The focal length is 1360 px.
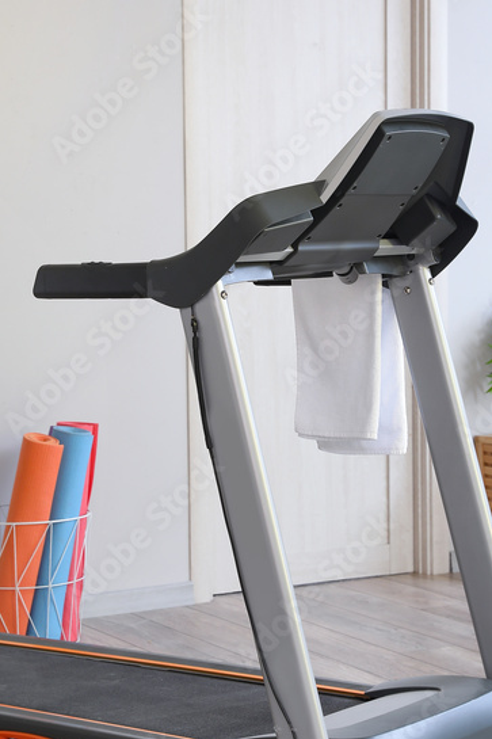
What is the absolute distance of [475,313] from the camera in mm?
4922

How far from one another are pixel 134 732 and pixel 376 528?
2450 millimetres

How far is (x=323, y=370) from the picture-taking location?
2.48 metres

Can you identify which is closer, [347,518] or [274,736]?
[274,736]

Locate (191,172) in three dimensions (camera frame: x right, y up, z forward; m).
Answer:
(-0.17, 0.63, 4.35)

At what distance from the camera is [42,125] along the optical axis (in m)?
4.14

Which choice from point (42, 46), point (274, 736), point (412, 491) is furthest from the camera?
point (412, 491)

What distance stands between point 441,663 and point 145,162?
1781mm

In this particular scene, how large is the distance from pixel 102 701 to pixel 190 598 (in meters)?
1.76

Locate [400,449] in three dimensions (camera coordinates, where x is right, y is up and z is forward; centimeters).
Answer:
(27, -14, 243)

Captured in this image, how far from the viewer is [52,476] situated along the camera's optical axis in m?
3.82

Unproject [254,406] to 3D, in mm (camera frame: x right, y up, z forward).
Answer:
(27, -122, 4535)

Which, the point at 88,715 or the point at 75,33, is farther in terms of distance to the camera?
the point at 75,33

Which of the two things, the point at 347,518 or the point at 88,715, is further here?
the point at 347,518

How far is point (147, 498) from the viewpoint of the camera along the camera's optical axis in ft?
14.3

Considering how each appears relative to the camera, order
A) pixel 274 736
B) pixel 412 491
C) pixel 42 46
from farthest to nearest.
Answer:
1. pixel 412 491
2. pixel 42 46
3. pixel 274 736

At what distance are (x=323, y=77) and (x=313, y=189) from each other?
2.51 m

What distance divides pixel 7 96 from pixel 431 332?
6.43ft

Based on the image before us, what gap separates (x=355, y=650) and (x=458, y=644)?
0.29 meters

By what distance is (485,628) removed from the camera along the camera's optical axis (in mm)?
2665

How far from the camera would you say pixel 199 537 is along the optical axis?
4426 mm

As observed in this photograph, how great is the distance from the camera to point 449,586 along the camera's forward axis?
15.2 ft

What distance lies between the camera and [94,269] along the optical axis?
2276 millimetres
